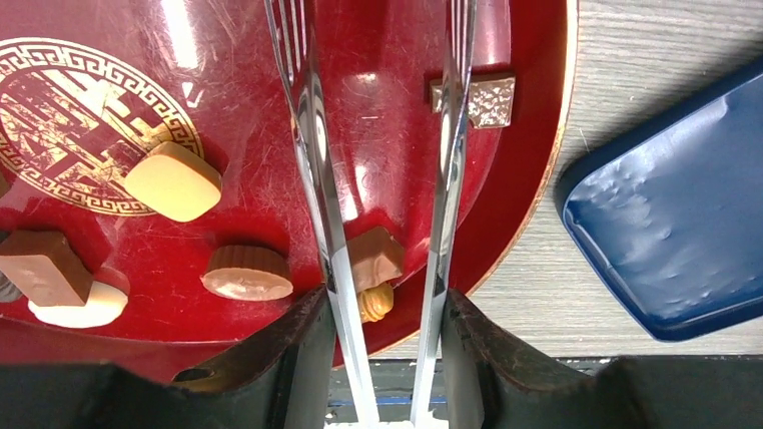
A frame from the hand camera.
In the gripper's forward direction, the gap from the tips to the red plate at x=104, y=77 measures 40 mm.
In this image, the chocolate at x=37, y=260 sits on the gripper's left.
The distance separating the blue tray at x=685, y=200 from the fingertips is 143 mm.
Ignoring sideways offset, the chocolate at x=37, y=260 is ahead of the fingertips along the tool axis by 19 mm.
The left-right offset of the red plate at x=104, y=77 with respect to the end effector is 85 mm left.
